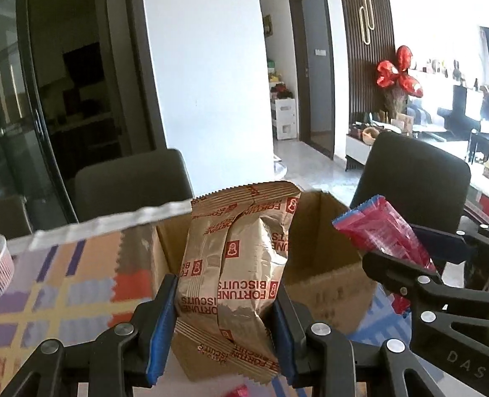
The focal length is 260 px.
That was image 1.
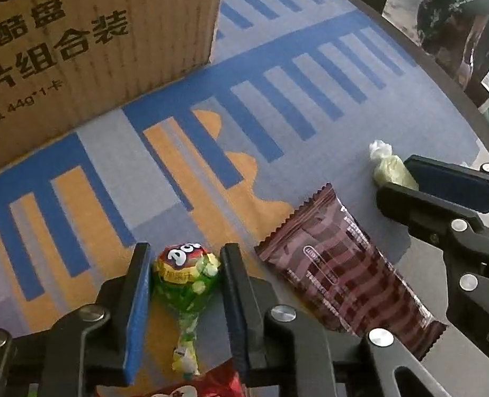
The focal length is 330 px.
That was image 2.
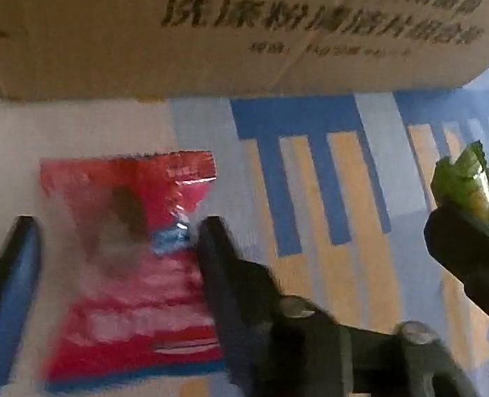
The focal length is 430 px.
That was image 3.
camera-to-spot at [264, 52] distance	5.3 in.
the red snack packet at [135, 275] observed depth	4.2 in.
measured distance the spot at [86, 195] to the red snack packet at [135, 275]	1.0 in.
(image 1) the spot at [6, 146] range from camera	43.8 in.
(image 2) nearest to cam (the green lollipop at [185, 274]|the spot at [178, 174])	The green lollipop at [185, 274].
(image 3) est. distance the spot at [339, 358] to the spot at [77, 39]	4.0 in.
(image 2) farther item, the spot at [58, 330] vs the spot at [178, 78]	The spot at [178, 78].
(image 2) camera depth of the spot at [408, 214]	5.2 in.
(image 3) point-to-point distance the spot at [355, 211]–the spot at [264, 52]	3.0 in.
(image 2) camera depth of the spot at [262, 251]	5.1 in.
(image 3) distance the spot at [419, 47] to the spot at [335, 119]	1.9 in.
